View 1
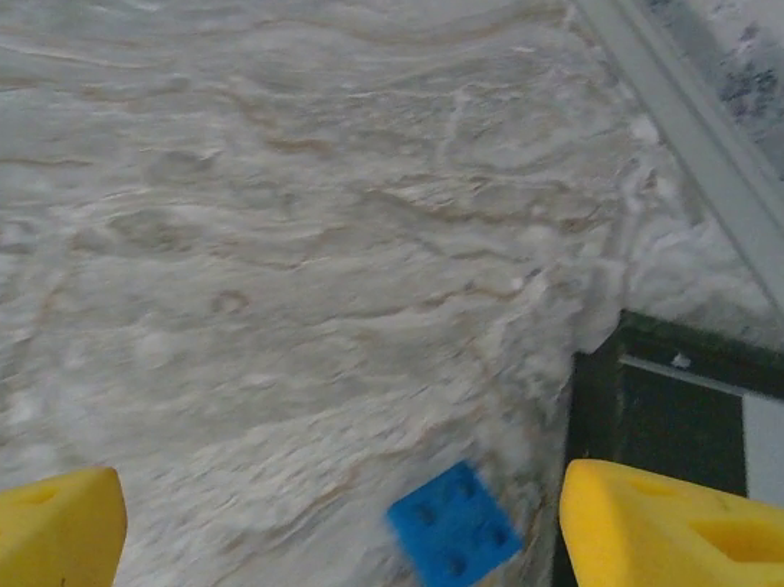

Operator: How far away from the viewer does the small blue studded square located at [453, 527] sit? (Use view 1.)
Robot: 17.6 centimetres
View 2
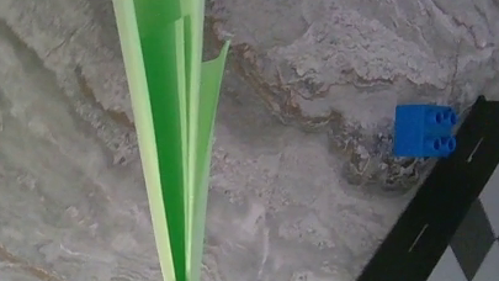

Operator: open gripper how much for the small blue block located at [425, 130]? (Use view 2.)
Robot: 3.7 centimetres
